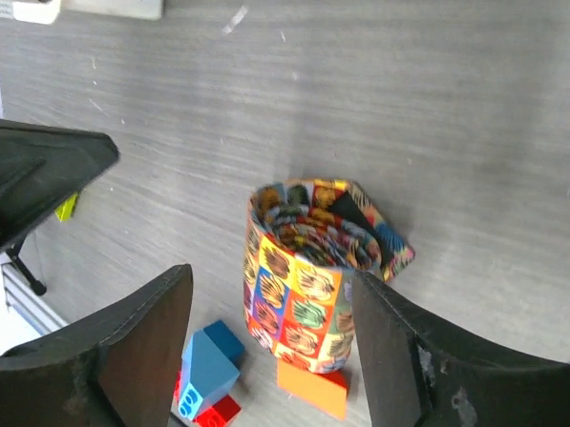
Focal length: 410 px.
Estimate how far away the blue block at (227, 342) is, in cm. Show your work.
Real size ≈ 3.4 cm
Opposite edges: (210, 325), (240, 355)
Apparent size = √((240 − 210)² + (355 − 325)²) = 42 px
Depth = focal length × real size ÷ apparent size = 410 × 3.4 ÷ 42 = 33.2 cm
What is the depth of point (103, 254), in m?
0.45
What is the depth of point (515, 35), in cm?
17.6
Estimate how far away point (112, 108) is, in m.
0.38
